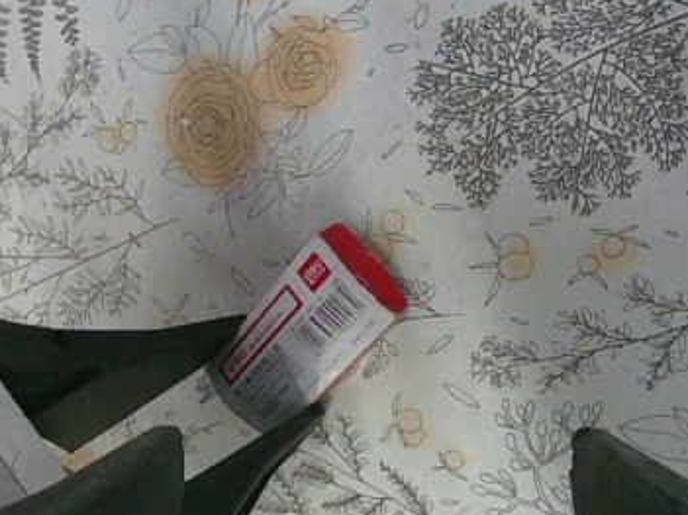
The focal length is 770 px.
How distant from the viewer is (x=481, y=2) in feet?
0.791

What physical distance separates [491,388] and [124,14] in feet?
0.628

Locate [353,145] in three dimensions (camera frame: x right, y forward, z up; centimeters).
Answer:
(0.4, 26.3, 3.7)

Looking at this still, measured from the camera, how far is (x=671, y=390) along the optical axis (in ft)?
0.737

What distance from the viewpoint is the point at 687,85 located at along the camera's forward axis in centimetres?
21.8

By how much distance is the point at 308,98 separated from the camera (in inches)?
10.58

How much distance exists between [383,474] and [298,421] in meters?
0.039

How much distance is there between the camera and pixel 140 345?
0.238 metres

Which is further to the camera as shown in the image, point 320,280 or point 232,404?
point 232,404

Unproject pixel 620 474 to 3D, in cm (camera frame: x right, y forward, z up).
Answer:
(4.2, 11.3, -3.3)

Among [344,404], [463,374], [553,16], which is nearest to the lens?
[553,16]

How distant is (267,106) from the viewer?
0.276 m

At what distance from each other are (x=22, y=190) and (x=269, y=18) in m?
0.133

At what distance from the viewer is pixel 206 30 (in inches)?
11.16

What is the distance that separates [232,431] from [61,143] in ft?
0.438

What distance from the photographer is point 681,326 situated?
8.75 inches

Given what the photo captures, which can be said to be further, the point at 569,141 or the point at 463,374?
the point at 463,374

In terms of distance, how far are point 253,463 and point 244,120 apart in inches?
4.78

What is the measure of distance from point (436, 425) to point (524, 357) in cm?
4.0

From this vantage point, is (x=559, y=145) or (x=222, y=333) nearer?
(x=559, y=145)

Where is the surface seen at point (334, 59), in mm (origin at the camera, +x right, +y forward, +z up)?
(-3, 263, 65)

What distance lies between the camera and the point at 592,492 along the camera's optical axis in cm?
12.7

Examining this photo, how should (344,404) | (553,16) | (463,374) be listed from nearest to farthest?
(553,16) < (463,374) < (344,404)
